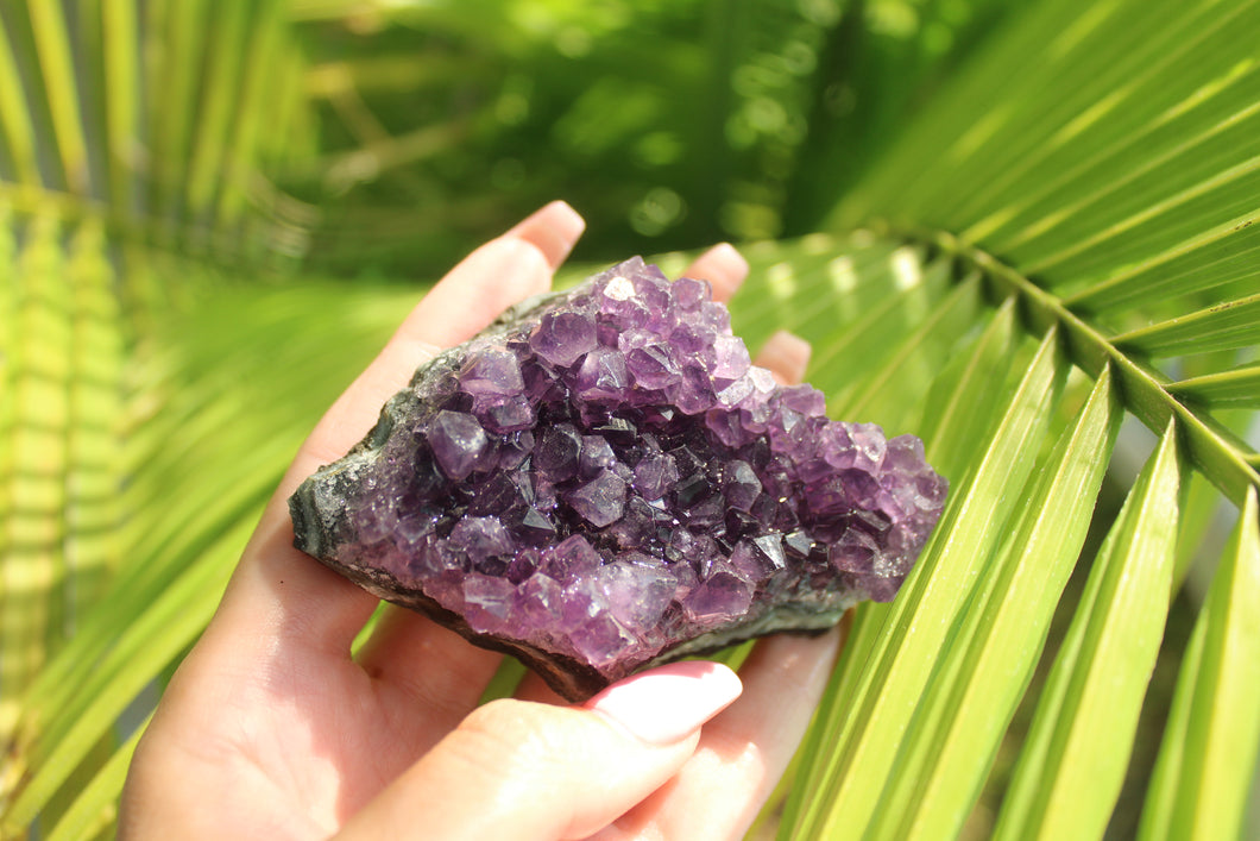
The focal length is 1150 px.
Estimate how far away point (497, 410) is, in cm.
15.1
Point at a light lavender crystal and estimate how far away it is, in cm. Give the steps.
Position in the image: (617, 490)
Endpoints: (306, 485), (940, 496)
Apparent size = √((940 − 306)² + (496 − 485)²) = 634 px
True size ≈ 8.6 cm
Depth = focal length × true size ÷ apparent size = 1150 × 8.6 ÷ 634 = 15.6 cm
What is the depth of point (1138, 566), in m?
0.13
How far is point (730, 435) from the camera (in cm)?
16.3
